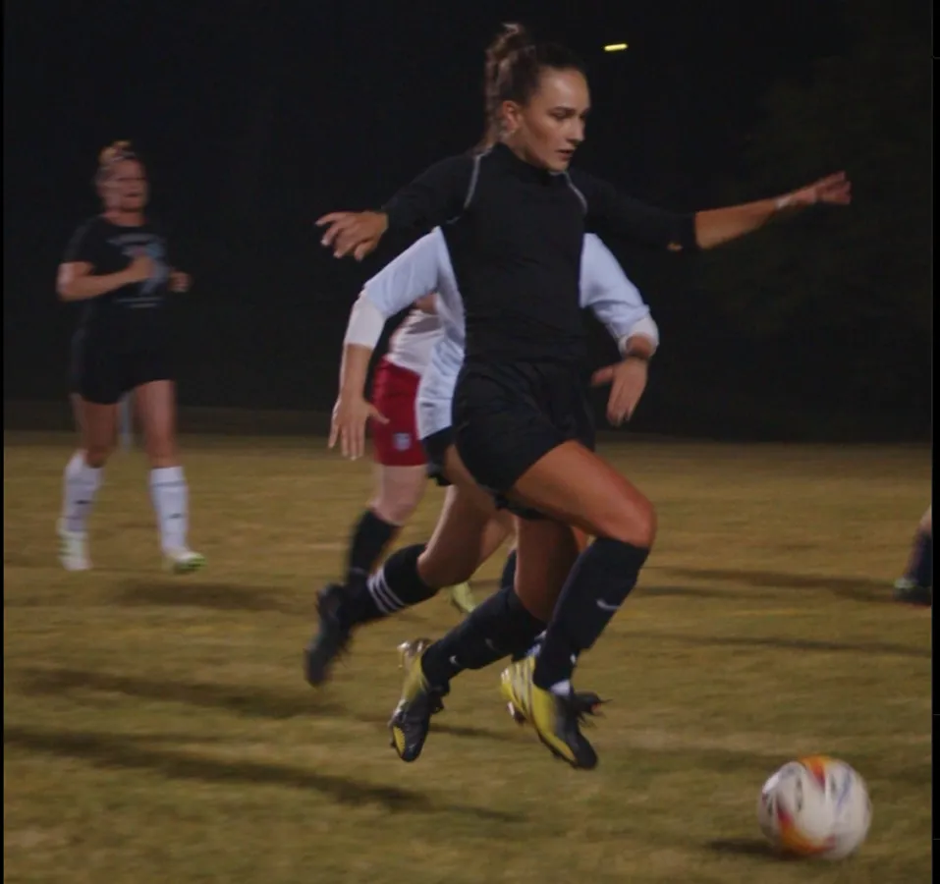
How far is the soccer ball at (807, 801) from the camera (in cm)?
891.4
